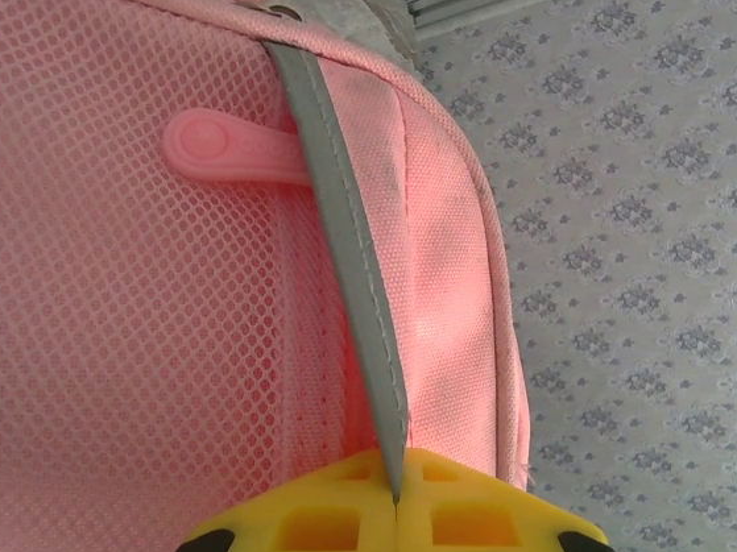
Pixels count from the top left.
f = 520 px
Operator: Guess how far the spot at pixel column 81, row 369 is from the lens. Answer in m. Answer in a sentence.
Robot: I'd estimate 0.087 m.
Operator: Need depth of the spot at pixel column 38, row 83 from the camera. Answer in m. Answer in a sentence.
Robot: That's 0.088 m.
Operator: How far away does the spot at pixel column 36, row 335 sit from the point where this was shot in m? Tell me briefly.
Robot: Looks like 0.085 m.
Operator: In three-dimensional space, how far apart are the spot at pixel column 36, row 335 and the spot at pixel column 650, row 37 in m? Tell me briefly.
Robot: Looks like 0.699 m.
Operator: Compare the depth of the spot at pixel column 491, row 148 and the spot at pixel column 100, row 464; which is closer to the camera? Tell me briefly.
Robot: The spot at pixel column 100, row 464.
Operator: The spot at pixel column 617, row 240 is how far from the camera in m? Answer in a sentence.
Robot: The camera is 0.659 m from the spot at pixel column 617, row 240.
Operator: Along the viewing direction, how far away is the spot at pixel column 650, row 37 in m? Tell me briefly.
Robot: Estimated at 0.593 m.
